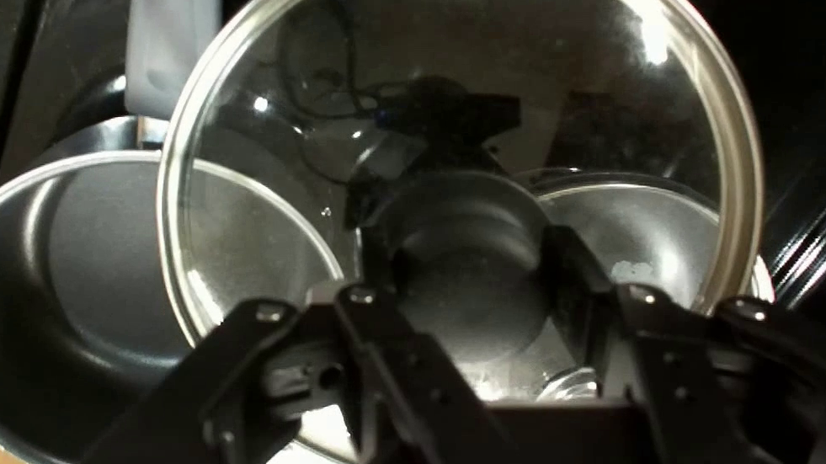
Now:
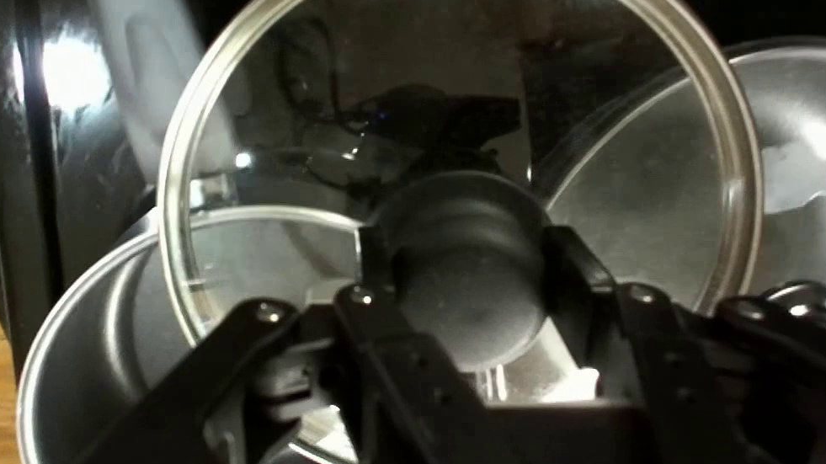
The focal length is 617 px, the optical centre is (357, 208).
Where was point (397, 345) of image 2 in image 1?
on the gripper
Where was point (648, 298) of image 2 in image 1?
on the gripper
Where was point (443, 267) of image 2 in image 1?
moved
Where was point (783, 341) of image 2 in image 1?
on the gripper
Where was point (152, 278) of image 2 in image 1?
[90, 174]
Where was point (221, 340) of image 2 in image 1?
on the gripper
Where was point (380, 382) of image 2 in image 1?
on the gripper
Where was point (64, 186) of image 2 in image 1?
[37, 63]
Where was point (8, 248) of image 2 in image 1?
out of view
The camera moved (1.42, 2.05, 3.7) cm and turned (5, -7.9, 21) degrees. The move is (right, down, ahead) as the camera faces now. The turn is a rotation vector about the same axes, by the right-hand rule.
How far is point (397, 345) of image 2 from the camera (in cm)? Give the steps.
Same point in image 1: it moves with the camera, so can't triangulate
Estimated depth ~ 10.1 cm
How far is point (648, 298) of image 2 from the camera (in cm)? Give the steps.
Same point in image 1: it moves with the camera, so can't triangulate
Estimated depth ~ 12.6 cm
